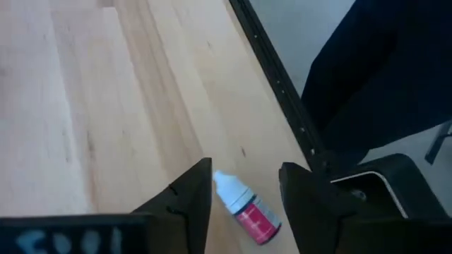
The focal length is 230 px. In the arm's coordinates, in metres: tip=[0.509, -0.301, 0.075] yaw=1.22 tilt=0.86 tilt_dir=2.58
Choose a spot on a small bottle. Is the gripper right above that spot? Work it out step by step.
Small bottle: at (258, 219)
Where the gripper would land: (231, 186)
Error right in the picture ≈ 0.014 m
Error up in the picture ≈ -0.019 m
Picture right, in the arm's axes = (cos(yaw), sin(yaw)) = (cos(1.22), sin(1.22)) = (0.344, 0.939)
Picture up, in the arm's axes = (-sin(yaw), cos(yaw)) = (-0.939, 0.344)
Move = error right × picture right + error up × picture up = 0.014 × (0.344, 0.939) + (-0.019) × (-0.939, 0.344) = (0.023, 0.007) m
New position = tip + move = (0.509, -0.301) + (0.023, 0.007) = (0.532, -0.294) m
Distance to move = √(0.023² + 0.007²) = 0.024 m
Lined up (within 0.02 m)? 0.024 ≥ 0.02, so no
